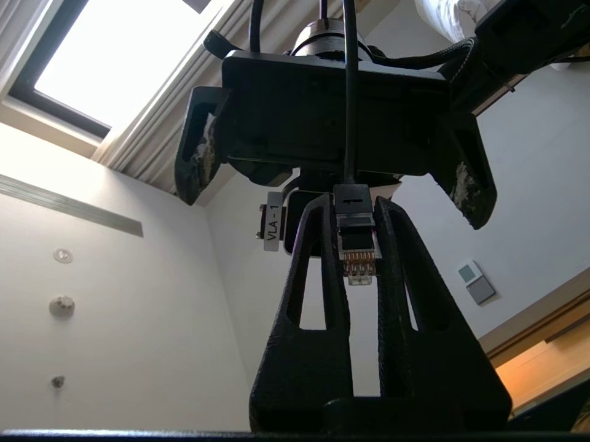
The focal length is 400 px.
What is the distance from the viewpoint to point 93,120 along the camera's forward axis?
2.61 metres

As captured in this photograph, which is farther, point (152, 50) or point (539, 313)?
point (152, 50)

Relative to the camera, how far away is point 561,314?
1512 millimetres

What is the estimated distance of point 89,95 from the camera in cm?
250.8

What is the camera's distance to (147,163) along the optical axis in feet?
8.89

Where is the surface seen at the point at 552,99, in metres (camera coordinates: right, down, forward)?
(1.159, -0.548, 1.692)

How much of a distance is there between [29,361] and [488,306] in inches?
70.71

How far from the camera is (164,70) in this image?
7.903ft

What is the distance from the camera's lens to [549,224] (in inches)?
61.28

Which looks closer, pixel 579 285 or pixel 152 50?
pixel 579 285

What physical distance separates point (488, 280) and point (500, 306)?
0.11 metres

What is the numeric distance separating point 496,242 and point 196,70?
1896 millimetres

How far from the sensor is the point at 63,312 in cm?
170.9

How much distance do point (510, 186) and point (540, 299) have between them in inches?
20.01

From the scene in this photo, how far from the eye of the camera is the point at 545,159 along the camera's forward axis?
5.410 ft

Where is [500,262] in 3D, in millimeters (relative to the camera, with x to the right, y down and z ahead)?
(877, 177, 1623)

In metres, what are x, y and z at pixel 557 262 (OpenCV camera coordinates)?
(1.044, 0.165, 1.494)

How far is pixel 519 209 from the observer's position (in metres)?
1.66

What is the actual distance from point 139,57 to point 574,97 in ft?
7.54

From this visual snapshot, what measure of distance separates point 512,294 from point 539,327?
17.5 centimetres
